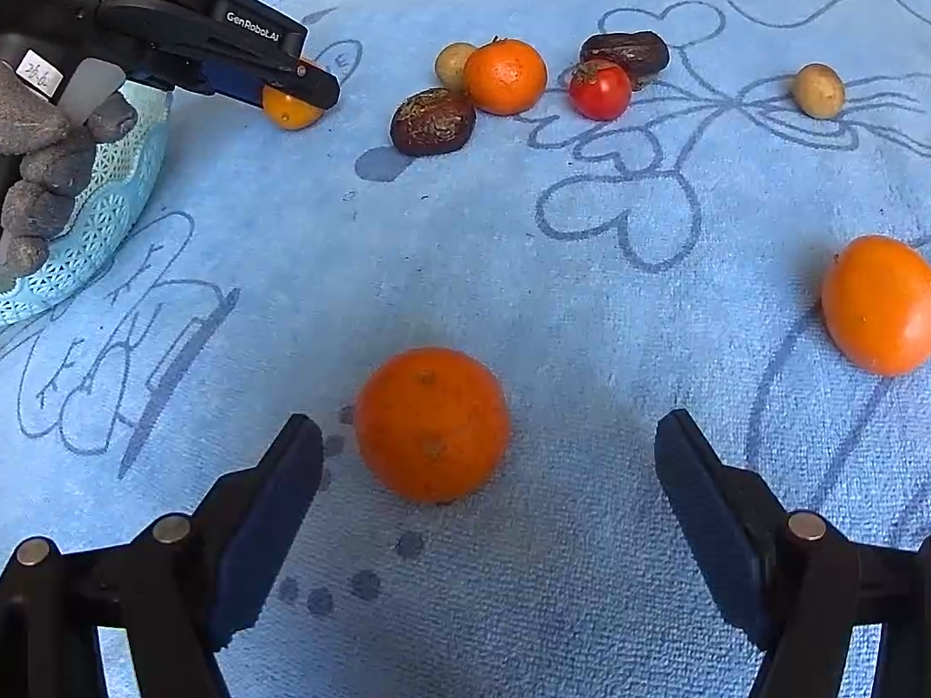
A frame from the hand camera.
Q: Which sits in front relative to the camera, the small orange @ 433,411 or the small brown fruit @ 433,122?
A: small orange
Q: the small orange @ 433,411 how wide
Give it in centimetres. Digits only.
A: 3.8
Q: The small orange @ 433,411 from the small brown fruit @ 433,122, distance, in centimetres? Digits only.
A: 14.4
